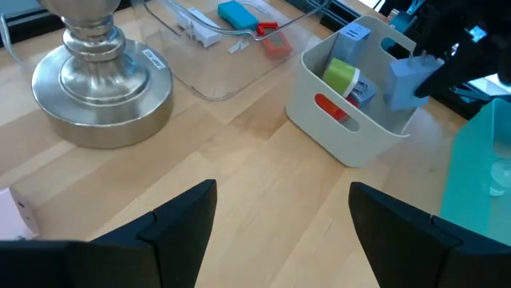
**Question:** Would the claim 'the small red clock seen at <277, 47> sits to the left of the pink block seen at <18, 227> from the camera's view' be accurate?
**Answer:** no

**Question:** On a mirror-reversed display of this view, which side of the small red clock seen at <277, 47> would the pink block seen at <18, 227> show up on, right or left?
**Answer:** right

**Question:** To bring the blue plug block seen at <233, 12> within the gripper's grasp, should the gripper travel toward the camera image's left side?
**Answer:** yes

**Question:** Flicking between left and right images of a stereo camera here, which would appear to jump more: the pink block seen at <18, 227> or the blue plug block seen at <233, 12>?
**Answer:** the pink block

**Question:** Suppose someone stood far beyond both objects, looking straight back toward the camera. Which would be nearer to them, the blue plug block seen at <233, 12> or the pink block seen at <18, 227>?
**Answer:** the blue plug block

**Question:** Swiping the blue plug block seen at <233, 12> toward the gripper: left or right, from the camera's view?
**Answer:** right

